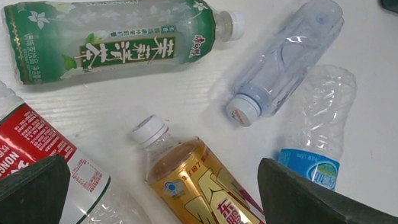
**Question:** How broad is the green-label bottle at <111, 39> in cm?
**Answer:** Close to 5.8 centimetres.

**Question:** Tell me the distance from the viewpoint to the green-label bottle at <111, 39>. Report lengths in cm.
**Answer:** It's about 26.4 centimetres away.

